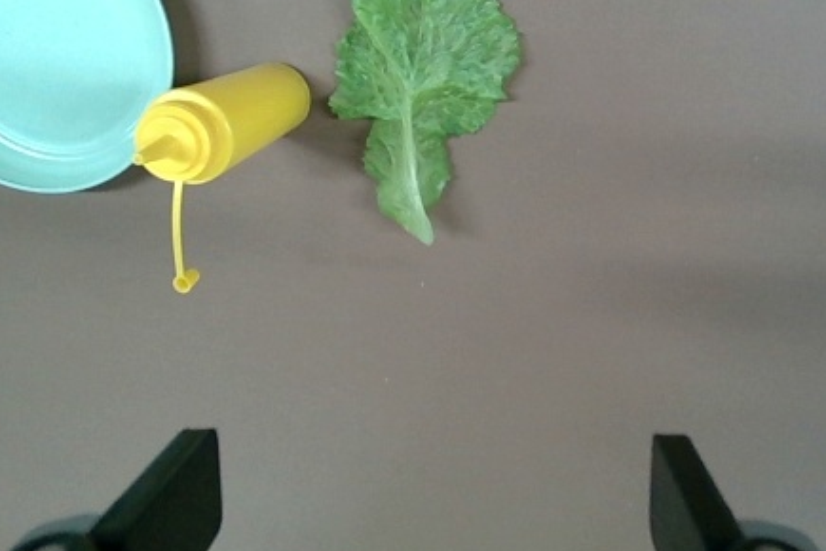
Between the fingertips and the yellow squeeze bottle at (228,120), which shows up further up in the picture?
The yellow squeeze bottle at (228,120) is further up in the picture.

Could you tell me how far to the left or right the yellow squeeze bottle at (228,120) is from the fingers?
Estimate: 11.7 cm to the left.

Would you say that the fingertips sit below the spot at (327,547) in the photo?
No.

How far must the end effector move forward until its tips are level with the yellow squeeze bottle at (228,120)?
It's 20.9 cm.

